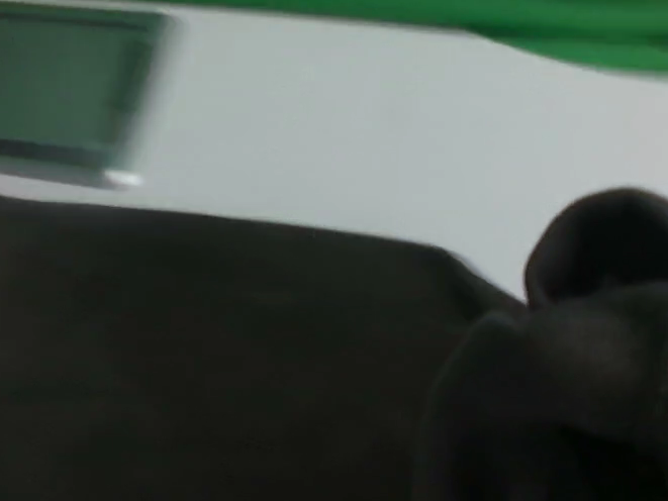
Depth of the spot at pixel (426, 360) from the viewer? Use a full sentence.

The z-distance from the camera to the spot at pixel (426, 360) is 40.1 centimeters.

What's the camera depth reading for the spot at pixel (116, 17)? Use a full sentence.

From where the picture was taken, the spot at pixel (116, 17) is about 52.9 centimeters away.

How long would a straight line from the spot at pixel (115, 309) to the spot at pixel (116, 17) be? Use a full sentence.

From the spot at pixel (115, 309) to the spot at pixel (116, 17) it is 18.2 centimeters.

Which one is closer to the lens, the spot at pixel (308, 432) or the spot at pixel (42, 95), in this image? Use a full sentence.

When the spot at pixel (308, 432) and the spot at pixel (42, 95) are compared by distance to the camera, the closer is the spot at pixel (308, 432).

Let me check the distance from the spot at pixel (426, 360) to the spot at pixel (25, 463). Use a full sentence.

The real-world distance between the spot at pixel (426, 360) and the spot at pixel (25, 463) is approximately 19.5 centimeters.

Distance from the spot at pixel (308, 432) to the spot at pixel (373, 96)? Use a full sentence.

A straight line from the spot at pixel (373, 96) to the spot at pixel (308, 432) would be 17.6 centimeters long.

Find the depth of the spot at pixel (373, 96). Use a full sentence.

Measured from the camera, the spot at pixel (373, 96) is 47.1 centimeters away.

